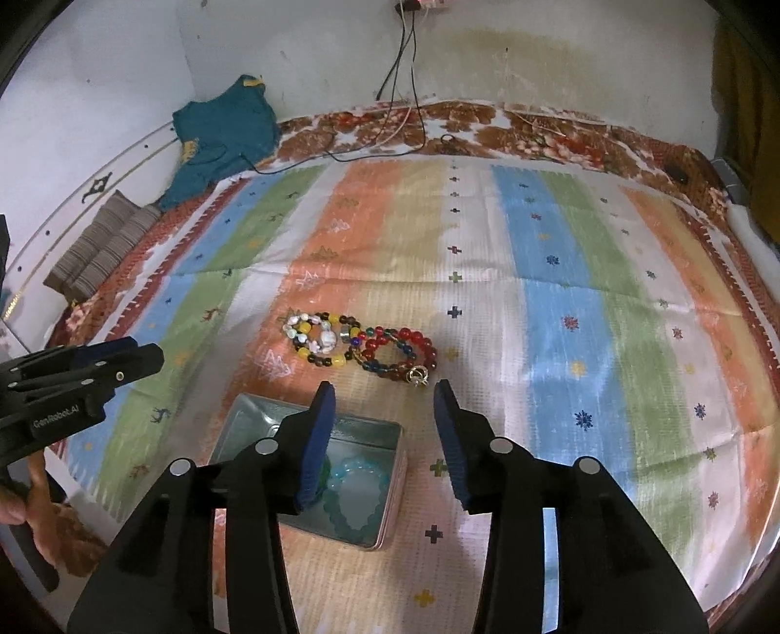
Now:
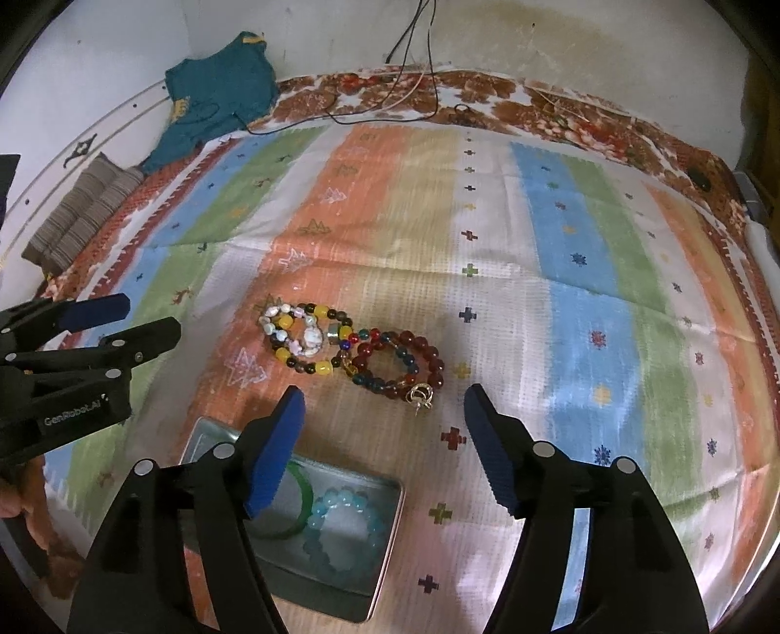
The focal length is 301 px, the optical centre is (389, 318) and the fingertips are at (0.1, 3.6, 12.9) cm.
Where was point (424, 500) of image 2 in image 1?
[426, 459]
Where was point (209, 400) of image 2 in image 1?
[242, 392]
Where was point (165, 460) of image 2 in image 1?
[202, 451]
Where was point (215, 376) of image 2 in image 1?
[247, 373]
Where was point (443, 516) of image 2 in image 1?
[442, 469]
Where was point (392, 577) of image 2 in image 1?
[402, 530]
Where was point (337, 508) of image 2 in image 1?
[353, 471]
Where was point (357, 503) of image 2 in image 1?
[369, 465]
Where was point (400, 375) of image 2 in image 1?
[401, 361]
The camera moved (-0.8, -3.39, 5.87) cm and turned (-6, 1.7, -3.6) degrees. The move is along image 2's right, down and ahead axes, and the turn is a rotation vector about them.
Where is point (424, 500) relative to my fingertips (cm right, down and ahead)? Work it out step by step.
In image 1: (426, 459)
Lens distortion: too large to triangulate
Estimated depth ≈ 18.1 cm
Right of the camera ≈ 2.5 cm
Down from the camera ≈ 12.6 cm
Offset = (right, down, depth) − fingertips = (2.5, 12.6, 18.1) − (0.1, 3.6, 12.9) = (2.4, 9.0, 5.2) cm
Between the fingers? no
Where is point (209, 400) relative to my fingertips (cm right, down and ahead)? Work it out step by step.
In image 1: (242, 392)
Lens distortion: too large to triangulate
Estimated depth ≈ 22.5 cm
Right of the camera ≈ -15.9 cm
Down from the camera ≈ 7.3 cm
Offset = (right, down, depth) − fingertips = (-15.9, 7.3, 22.5) − (0.1, 3.6, 12.9) = (-16.0, 3.7, 9.6) cm
Between the fingers? no
